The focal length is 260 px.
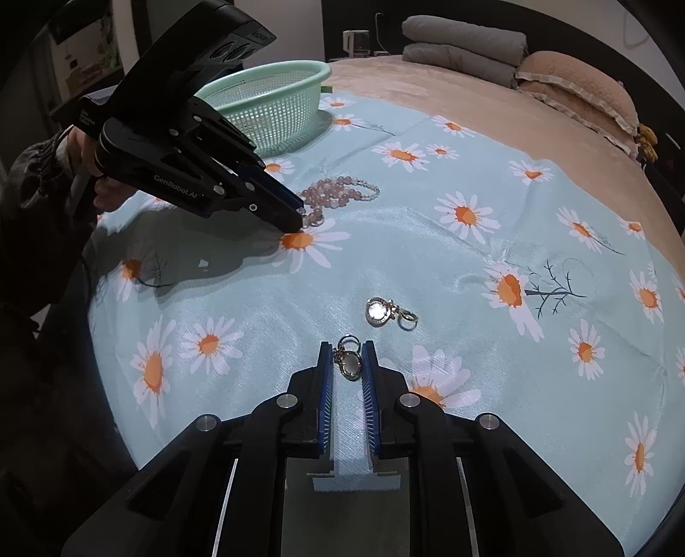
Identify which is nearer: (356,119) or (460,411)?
(460,411)

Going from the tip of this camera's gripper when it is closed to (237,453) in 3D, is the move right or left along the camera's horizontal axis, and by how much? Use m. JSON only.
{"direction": "left", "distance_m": 0.031}

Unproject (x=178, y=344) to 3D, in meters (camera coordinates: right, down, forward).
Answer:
(-0.095, 0.034, 0.130)

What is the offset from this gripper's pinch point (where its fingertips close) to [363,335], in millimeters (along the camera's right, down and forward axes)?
(10, -11, 2)

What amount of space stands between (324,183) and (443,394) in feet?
0.61

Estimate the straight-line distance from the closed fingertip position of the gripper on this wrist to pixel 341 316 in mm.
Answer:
22

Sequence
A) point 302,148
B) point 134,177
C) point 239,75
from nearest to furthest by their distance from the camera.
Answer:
point 134,177 → point 302,148 → point 239,75

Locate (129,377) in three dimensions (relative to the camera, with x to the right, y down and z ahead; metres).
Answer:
(-0.144, 0.063, 0.128)

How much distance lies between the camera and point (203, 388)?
114mm

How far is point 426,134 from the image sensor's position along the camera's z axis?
27.7 centimetres

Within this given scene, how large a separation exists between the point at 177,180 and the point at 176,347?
0.09 meters

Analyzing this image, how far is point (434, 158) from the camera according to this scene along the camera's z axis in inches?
9.46

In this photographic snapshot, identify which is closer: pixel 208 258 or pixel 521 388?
pixel 521 388

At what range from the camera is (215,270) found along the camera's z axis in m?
0.16

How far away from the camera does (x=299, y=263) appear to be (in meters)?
0.16

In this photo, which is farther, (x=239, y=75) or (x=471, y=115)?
(x=471, y=115)

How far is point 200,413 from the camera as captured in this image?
0.11 m

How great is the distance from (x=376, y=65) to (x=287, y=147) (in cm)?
89.2

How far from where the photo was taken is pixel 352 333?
0.13m

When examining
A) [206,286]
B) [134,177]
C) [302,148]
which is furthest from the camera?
[302,148]

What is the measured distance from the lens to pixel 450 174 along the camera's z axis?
0.22 metres

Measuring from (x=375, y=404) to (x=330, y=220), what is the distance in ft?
0.46

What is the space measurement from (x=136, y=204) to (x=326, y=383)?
12.02 inches

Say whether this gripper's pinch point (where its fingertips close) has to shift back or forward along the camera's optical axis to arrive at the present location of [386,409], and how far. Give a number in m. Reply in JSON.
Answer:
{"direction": "back", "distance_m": 0.055}

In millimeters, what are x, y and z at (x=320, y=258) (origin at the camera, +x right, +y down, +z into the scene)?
(-13, -17, 163)

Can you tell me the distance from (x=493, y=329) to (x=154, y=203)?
320 millimetres

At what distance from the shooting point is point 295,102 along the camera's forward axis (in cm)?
22.2
